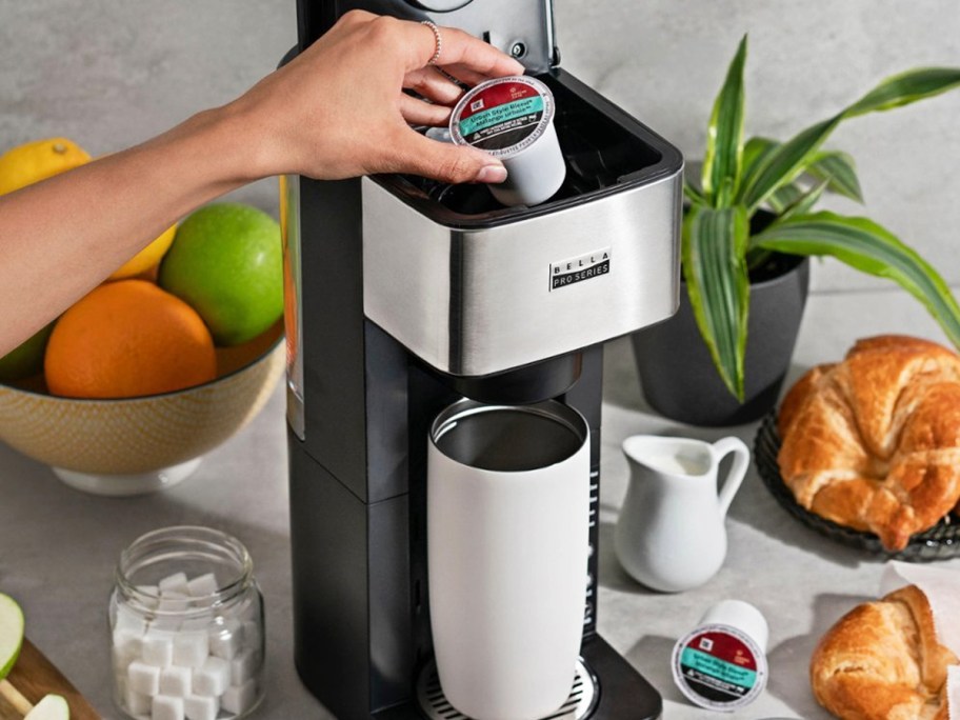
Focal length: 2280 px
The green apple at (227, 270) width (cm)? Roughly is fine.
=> 7 cm
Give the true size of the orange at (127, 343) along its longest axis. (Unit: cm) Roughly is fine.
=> 8 cm
